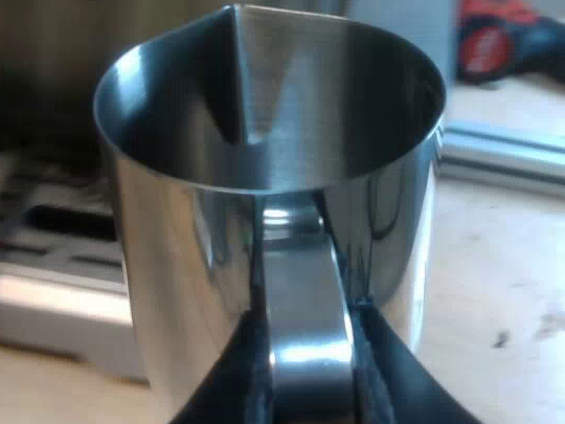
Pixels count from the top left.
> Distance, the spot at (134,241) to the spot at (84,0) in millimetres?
239 mm
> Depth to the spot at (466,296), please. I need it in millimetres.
396 mm
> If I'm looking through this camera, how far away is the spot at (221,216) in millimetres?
122 mm
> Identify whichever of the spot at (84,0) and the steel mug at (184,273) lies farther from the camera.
The spot at (84,0)
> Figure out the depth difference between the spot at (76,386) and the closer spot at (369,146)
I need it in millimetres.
148 mm
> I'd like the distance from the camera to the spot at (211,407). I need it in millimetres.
77 mm
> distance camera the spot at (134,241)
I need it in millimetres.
144 mm
